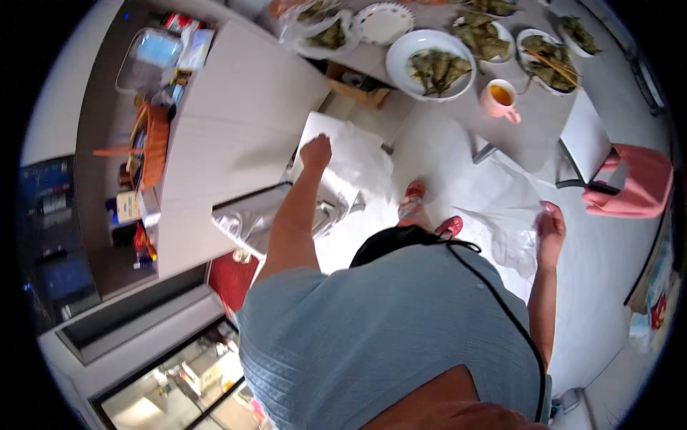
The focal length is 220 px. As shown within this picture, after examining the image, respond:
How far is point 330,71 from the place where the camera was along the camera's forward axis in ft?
3.399

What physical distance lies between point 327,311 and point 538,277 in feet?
1.356

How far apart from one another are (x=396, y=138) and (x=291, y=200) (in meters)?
1.005

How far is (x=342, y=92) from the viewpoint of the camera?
114.8 cm

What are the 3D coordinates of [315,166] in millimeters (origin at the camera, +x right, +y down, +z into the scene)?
(-88, -131, 518)

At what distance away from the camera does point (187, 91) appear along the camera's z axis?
1.699 feet

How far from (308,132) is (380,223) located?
682 millimetres

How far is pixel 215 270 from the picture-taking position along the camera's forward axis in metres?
2.311

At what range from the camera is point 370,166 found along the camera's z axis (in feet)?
2.248

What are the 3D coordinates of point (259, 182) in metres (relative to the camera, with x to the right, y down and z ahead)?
(-0.529, -0.222, 1.178)

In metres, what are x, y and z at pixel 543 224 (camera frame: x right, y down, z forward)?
(0.379, 0.006, 0.316)

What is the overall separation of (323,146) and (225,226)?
1.278ft

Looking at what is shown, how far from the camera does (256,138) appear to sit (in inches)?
41.06

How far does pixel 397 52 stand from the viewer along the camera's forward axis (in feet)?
1.664

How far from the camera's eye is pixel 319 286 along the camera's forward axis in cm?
24.0

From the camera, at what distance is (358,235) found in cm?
133.3
